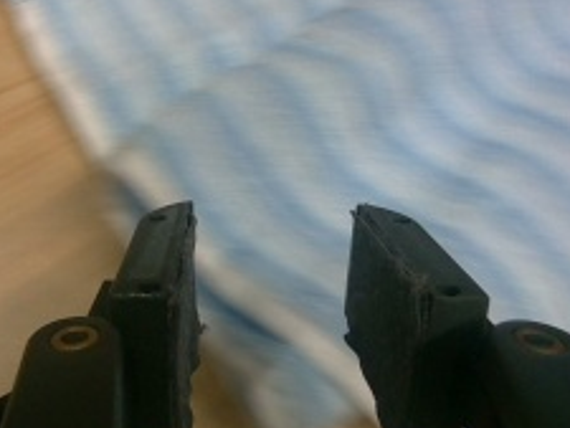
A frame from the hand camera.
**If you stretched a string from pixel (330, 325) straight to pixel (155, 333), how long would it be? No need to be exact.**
9cm.

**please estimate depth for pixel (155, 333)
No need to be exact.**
7cm.

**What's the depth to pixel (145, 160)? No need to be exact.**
16cm.

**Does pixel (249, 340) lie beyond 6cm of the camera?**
Yes.

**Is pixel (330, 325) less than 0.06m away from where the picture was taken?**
No.

